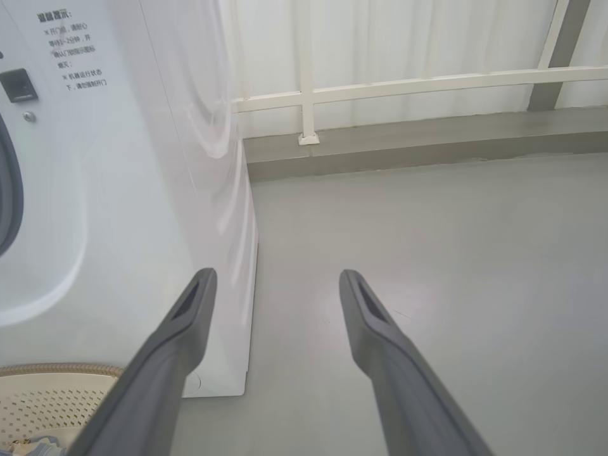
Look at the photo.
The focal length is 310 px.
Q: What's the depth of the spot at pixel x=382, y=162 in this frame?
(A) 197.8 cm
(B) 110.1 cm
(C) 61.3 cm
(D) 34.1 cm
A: (B) 110.1 cm
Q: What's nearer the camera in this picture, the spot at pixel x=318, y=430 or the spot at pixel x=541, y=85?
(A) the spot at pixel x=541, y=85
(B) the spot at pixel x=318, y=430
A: (B) the spot at pixel x=318, y=430
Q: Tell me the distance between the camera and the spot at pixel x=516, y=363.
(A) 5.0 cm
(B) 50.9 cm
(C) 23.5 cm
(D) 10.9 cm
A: (B) 50.9 cm
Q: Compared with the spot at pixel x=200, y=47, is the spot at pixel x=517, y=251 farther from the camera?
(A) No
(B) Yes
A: (B) Yes
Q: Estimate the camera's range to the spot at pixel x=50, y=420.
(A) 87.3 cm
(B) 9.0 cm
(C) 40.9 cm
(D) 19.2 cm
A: (C) 40.9 cm
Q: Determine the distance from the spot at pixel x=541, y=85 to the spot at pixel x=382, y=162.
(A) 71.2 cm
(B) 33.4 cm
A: (A) 71.2 cm
